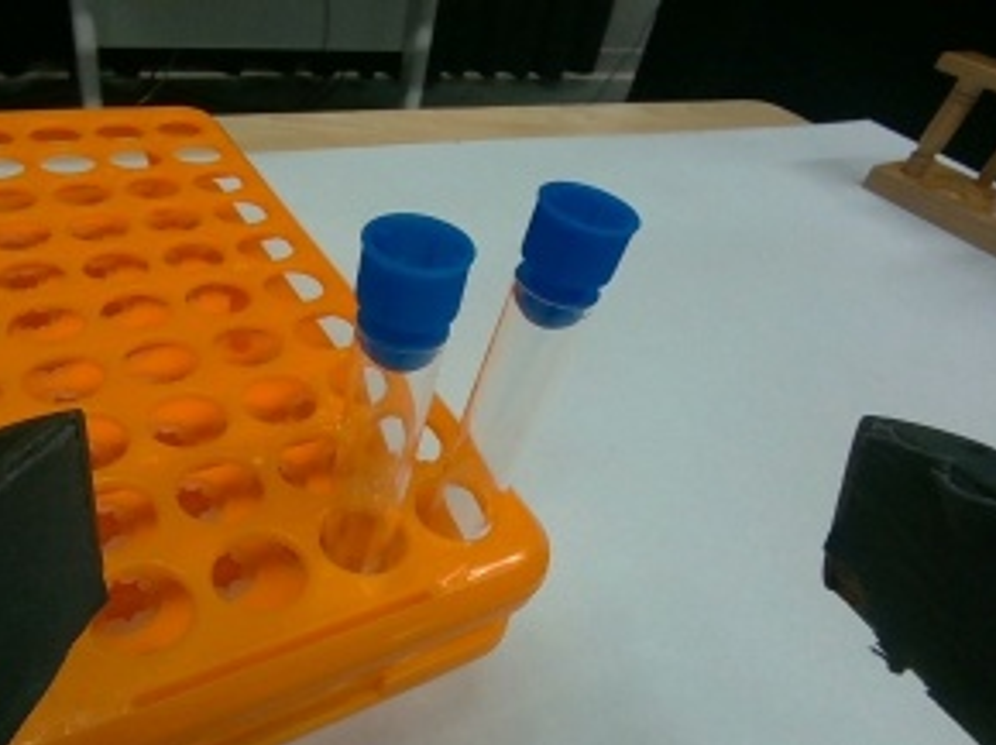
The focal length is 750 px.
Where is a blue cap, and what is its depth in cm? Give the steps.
Pixel: (420, 248)
Endpoints: (406, 370), (420, 213)
Span in pixels = √((420 − 406)² + (370 − 213)²) = 158 px
Physical span ≈ 2.3 cm
Distance = focal length × physical span ÷ span in pixels = 750 × 2.3 ÷ 158 = 10.9 cm
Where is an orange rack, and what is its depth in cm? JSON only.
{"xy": [94, 272], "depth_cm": 21.5}
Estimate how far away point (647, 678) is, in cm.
19.5
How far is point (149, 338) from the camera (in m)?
0.191
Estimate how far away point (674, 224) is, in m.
0.404
